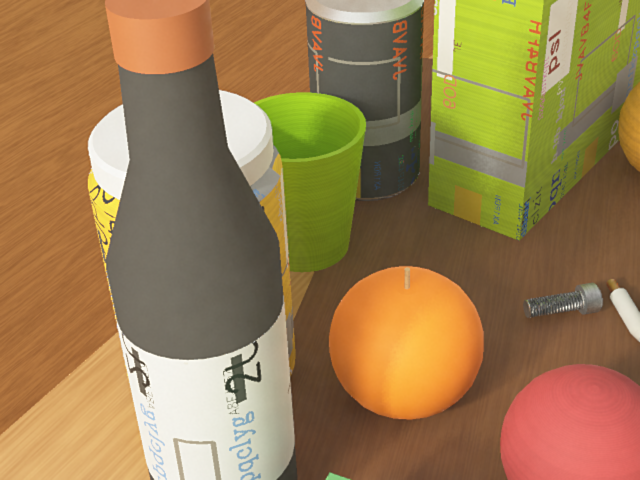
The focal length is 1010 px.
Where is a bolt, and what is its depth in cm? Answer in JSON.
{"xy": [566, 302], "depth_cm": 51.4}
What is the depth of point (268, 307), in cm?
34.5
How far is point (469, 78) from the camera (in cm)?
53.8
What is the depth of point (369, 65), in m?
0.55
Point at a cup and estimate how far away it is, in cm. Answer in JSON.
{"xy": [318, 178], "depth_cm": 51.3}
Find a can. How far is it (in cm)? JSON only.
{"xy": [374, 80], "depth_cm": 55.8}
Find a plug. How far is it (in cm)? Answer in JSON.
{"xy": [625, 307], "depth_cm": 51.3}
